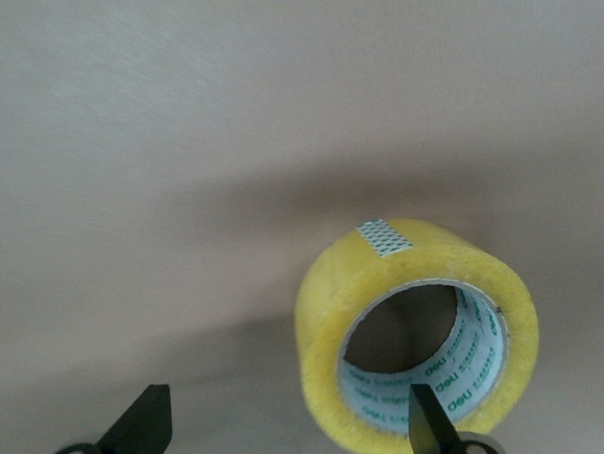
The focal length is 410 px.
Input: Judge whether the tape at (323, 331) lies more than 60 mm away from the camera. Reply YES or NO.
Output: YES.
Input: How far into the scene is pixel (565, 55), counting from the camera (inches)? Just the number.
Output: 7.4
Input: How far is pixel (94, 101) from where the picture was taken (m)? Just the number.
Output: 0.176
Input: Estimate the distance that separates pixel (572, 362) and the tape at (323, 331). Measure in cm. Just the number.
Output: 17.8
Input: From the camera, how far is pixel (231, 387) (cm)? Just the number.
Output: 21.2
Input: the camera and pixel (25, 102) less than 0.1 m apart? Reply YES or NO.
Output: NO.
